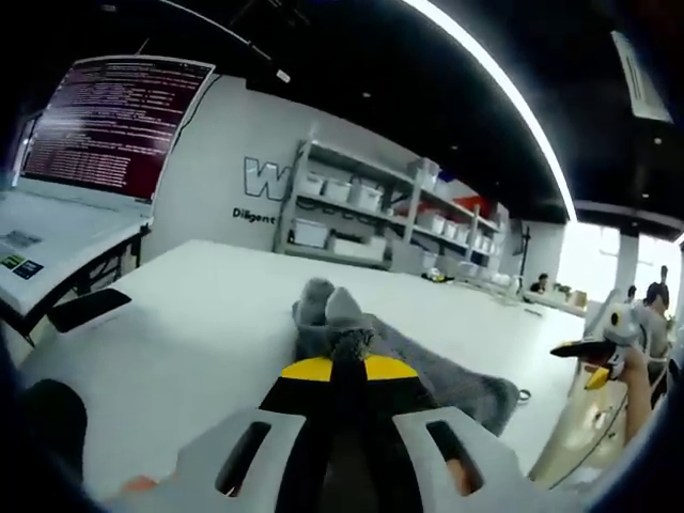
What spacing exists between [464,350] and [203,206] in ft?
9.139

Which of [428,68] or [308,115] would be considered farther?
[308,115]

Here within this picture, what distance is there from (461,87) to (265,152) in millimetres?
2471

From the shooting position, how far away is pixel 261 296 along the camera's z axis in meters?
0.460

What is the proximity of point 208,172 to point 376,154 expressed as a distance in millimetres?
2376

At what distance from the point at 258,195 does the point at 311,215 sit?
2.455ft

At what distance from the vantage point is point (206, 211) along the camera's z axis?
89.82 inches

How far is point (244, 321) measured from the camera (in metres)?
0.325

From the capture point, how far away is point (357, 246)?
277.8 cm

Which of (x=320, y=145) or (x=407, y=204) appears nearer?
(x=320, y=145)

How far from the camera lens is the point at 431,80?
6.002 ft

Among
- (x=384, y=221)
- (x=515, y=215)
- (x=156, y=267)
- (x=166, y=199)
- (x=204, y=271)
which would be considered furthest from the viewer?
(x=515, y=215)

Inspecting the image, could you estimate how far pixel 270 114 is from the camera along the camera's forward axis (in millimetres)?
2410

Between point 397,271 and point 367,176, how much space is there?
1479mm

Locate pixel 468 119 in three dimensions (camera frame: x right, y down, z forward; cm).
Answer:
(164.4, -184.6, 233.7)

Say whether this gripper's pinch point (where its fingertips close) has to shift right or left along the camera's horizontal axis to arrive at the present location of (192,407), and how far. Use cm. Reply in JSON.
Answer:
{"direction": "left", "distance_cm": 12.7}

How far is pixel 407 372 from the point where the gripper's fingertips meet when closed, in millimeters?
47

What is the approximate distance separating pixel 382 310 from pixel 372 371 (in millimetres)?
494

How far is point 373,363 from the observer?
0.311ft

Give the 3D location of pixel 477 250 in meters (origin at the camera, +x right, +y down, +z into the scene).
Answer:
(2.459, -0.100, 3.794)

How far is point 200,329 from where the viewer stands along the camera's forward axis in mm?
250

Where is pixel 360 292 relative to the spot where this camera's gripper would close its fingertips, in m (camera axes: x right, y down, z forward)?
(0.046, 0.065, 0.593)

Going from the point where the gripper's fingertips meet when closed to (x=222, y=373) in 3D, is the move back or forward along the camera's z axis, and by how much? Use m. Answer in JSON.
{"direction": "forward", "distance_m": 0.063}

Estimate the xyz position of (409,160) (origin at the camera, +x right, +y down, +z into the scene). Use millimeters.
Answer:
(1070, -1616, 3529)

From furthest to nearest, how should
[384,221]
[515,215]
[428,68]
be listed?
1. [515,215]
2. [384,221]
3. [428,68]

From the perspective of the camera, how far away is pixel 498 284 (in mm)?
1119

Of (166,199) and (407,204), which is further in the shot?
(407,204)
